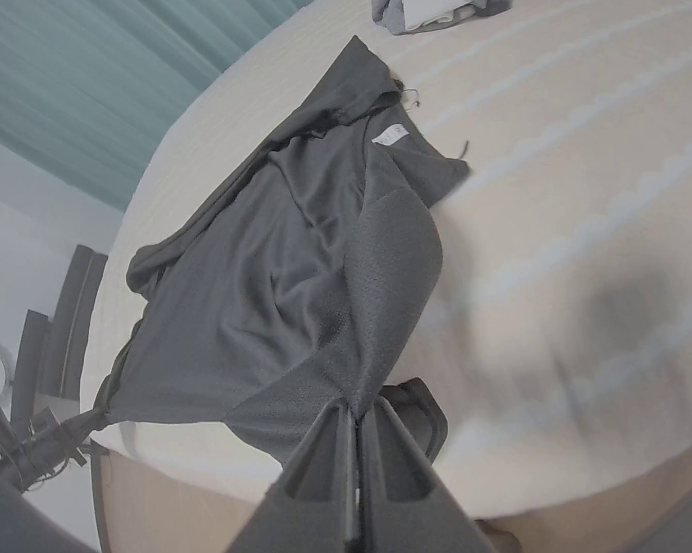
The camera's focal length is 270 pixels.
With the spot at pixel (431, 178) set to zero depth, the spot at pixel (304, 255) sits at 4.9cm.
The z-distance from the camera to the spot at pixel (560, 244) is 12.9cm.
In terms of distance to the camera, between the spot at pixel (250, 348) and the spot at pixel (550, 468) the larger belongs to the spot at pixel (250, 348).
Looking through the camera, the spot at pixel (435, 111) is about 21.1cm away.
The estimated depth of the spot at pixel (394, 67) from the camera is 26.7cm.
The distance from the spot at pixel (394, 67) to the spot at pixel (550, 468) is 39.8cm.
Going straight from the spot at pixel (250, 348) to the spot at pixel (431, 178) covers 19.4cm.
